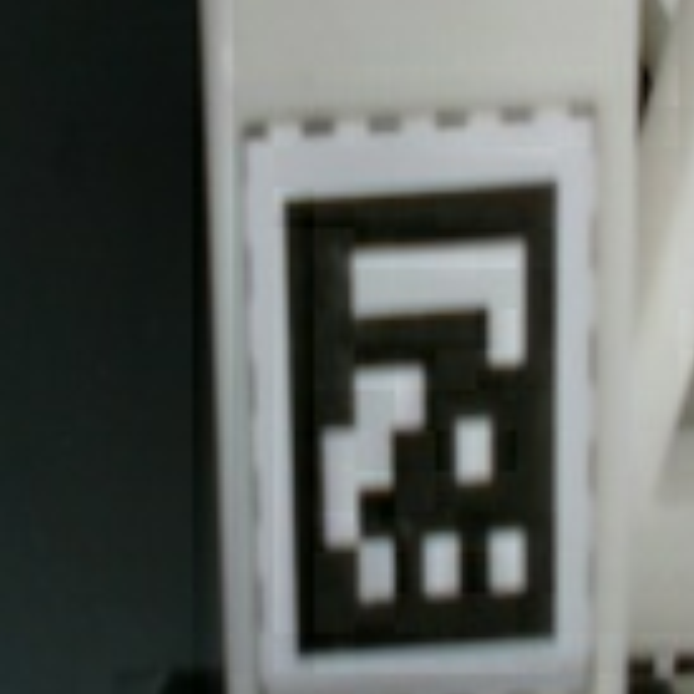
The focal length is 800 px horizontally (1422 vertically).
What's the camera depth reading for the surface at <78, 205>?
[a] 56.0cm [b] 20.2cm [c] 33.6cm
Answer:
[b]
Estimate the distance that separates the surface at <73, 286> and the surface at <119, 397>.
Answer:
2.0cm
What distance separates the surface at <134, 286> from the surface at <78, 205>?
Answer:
1.8cm
